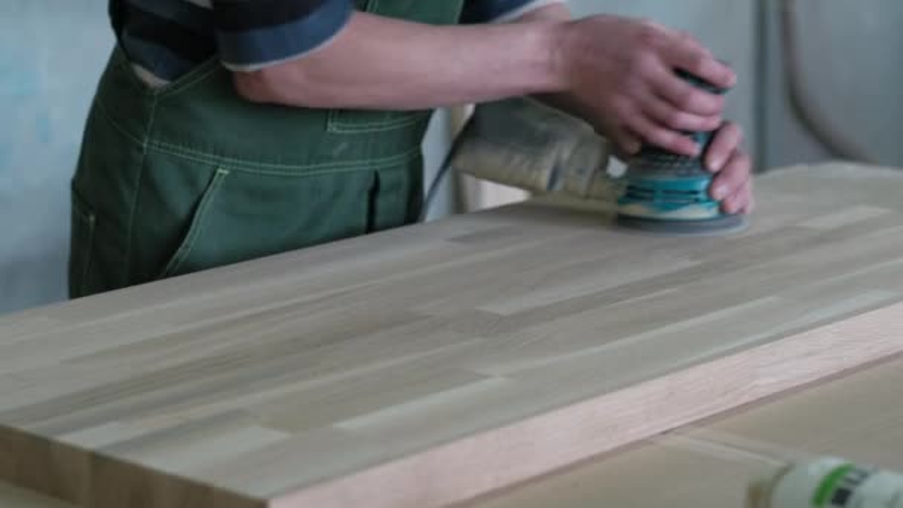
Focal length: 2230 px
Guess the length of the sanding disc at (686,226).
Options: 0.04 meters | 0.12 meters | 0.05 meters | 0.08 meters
0.12 meters
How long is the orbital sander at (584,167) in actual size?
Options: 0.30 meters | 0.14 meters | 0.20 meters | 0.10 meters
0.30 meters
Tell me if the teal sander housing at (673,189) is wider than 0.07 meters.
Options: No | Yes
Yes
